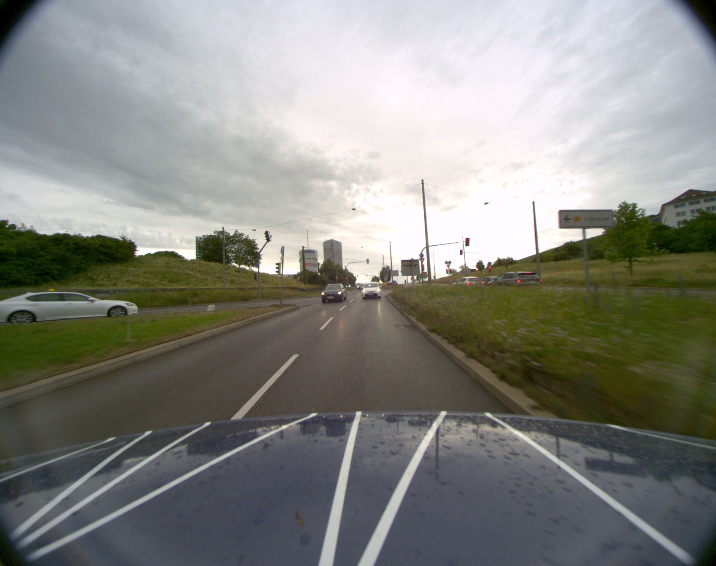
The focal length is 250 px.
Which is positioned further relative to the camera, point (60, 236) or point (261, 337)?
point (60, 236)

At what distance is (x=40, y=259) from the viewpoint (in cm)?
2915

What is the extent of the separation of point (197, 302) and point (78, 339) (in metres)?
18.1

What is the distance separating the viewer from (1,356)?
18.2 feet

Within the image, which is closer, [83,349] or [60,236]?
[83,349]

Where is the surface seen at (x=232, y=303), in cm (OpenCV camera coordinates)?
(-1267, 180, 2515)

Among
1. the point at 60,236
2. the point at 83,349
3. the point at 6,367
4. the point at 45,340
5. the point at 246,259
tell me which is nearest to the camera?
the point at 6,367

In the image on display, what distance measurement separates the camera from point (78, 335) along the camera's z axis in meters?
7.64

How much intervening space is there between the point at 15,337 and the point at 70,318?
16.5 ft

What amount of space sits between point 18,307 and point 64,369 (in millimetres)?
10164

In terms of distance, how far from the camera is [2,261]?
26757mm

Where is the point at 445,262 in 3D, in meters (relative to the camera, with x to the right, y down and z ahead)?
(14.65, -4.04, 42.71)

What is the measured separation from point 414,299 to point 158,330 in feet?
34.1

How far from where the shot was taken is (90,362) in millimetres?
5281

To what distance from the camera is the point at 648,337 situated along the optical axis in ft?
13.7

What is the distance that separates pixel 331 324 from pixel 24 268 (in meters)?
39.6

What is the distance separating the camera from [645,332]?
176 inches

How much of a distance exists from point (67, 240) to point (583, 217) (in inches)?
2121

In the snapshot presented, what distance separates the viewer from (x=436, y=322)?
26.3 ft

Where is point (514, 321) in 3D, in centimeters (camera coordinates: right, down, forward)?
(377, 87, 611)

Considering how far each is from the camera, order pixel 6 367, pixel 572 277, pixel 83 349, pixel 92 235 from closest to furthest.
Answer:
pixel 6 367
pixel 83 349
pixel 572 277
pixel 92 235

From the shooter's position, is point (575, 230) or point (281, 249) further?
point (281, 249)

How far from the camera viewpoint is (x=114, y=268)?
121ft
